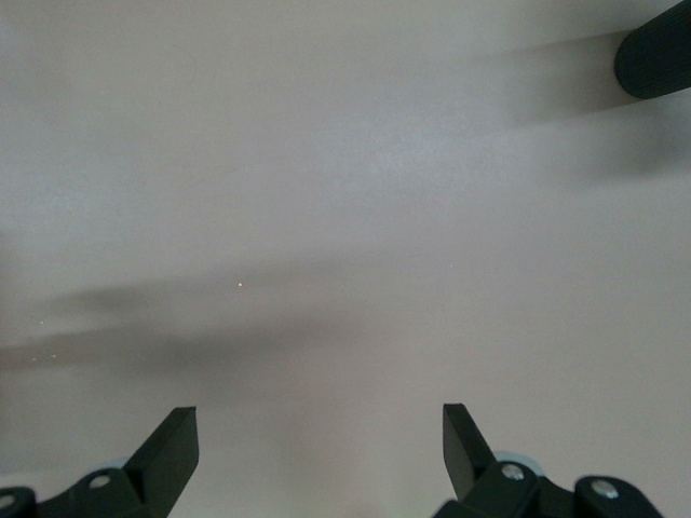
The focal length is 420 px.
From the viewpoint of this photo, the spot at (328,173) is 590 millimetres away.
The actual distance between the spot at (369,286) and the spot at (149,175) is close to 355 millimetres.
The camera sees the spot at (645,342) at a depth of 618 millimetres.
